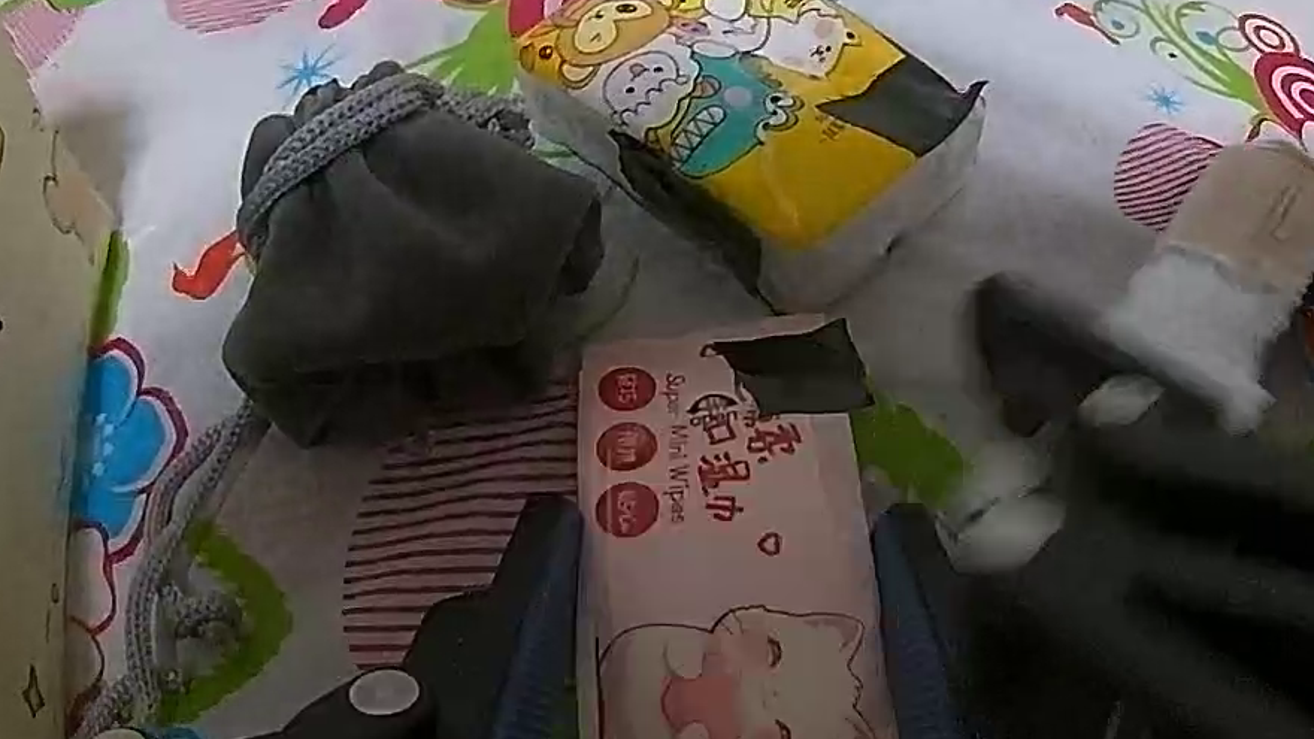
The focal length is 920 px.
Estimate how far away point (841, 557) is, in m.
0.12
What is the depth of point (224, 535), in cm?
13.0
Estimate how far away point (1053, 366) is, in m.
0.11
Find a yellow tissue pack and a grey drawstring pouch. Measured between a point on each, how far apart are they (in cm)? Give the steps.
Yellow tissue pack: pixel (754, 126), depth ~ 14.5 cm
Grey drawstring pouch: pixel (411, 260), depth ~ 12.2 cm
Difference in the image plane ~ 5.3 cm
Depth difference = 14.5 - 12.2 = 2.3 cm
Distance = sqrt(difference in the image plane**2 + depth difference**2) = sqrt(5.3**2 + 2.3**2) = 5.8 cm
